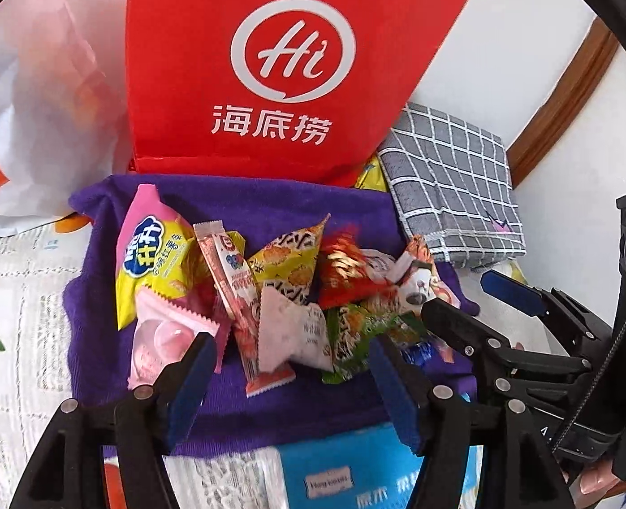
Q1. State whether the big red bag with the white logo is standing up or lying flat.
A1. standing up

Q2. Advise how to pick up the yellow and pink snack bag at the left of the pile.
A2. Grip it gently by its sides so that the contents aren't crushed and the wrapper doesn't tear.

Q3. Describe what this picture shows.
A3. Assorted colourful snack packets lie on a purple cloth in front of a red bag, with black gripper jaws reaching in and a grey checked item and a blue pack nearby.

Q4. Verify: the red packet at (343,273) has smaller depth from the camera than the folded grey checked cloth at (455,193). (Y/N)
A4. Y

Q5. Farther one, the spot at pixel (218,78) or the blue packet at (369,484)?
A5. Looks like the spot at pixel (218,78).

